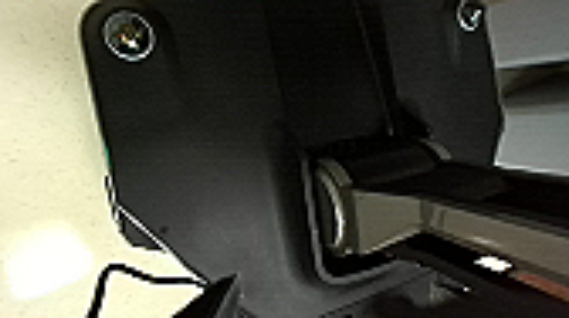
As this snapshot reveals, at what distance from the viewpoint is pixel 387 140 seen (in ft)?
1.492

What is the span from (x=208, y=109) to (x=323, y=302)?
0.303 m

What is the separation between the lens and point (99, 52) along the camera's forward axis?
1.159 ft

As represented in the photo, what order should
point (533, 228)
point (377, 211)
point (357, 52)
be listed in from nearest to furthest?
1. point (533, 228)
2. point (377, 211)
3. point (357, 52)

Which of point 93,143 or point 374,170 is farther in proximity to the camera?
point 93,143

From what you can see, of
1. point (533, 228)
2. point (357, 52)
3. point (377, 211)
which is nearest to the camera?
point (533, 228)

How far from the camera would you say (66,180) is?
2.012ft

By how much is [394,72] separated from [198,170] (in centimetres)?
34.0

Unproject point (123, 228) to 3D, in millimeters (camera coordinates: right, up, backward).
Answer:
(-192, -83, -368)

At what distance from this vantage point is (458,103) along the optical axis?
0.535 m

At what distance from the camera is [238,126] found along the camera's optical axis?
0.404 m

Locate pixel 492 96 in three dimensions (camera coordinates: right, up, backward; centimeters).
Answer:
(38.4, 11.6, -56.5)

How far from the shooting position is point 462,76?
0.539m

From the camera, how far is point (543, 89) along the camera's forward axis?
36.12 inches

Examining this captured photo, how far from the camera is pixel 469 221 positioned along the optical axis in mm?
244

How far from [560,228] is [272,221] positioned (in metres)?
0.289

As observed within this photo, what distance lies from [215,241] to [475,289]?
11.04 inches

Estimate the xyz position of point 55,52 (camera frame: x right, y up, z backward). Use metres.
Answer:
(-0.437, 0.205, -0.588)

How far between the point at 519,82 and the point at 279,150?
102.1 centimetres

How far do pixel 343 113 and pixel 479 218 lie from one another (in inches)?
11.25

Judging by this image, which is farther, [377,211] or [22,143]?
[22,143]

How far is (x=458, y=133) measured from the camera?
0.534 metres

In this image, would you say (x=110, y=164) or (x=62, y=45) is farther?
(x=62, y=45)
